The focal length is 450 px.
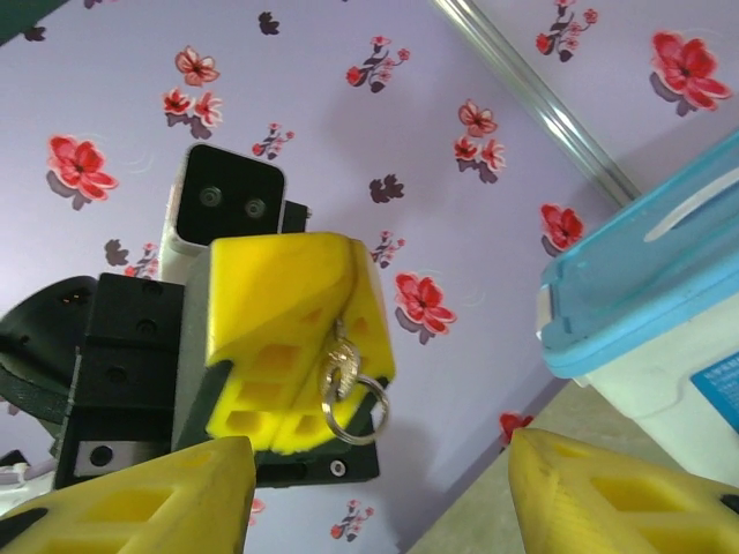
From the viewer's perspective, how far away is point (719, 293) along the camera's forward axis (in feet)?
0.858

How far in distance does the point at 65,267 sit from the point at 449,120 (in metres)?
0.638

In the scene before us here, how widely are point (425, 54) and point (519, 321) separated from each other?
1.559 feet

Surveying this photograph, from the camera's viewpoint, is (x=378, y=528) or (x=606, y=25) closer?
(x=606, y=25)

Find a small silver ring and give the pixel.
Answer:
(352,411)

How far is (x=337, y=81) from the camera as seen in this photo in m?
0.735

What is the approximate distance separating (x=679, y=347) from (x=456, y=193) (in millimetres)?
492

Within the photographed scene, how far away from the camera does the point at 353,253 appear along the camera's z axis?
0.338 ft

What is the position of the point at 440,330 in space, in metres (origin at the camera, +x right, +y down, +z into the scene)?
(0.108, 0.084, 0.718)

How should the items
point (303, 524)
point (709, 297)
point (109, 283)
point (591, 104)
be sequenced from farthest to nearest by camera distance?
1. point (591, 104)
2. point (303, 524)
3. point (709, 297)
4. point (109, 283)

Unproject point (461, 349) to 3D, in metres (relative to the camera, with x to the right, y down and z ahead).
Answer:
(0.141, 0.114, 0.719)

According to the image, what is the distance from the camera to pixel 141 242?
0.668 metres

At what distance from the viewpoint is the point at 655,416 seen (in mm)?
322

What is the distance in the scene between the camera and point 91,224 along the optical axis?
2.166ft

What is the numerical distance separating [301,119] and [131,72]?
27.1 cm

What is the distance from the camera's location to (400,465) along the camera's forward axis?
0.687 metres

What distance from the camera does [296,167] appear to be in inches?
28.01

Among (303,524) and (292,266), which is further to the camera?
(303,524)
